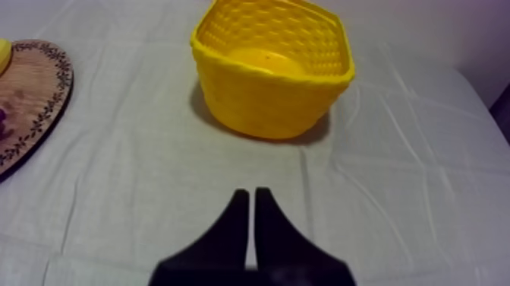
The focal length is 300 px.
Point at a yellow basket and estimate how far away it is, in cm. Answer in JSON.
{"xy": [265, 106], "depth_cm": 29.9}
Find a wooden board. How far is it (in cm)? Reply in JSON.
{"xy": [34, 91], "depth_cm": 31.2}
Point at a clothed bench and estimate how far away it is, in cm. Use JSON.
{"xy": [395, 175], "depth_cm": 36.3}
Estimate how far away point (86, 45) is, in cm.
39.9
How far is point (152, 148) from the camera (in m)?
0.308
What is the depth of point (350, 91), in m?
0.459
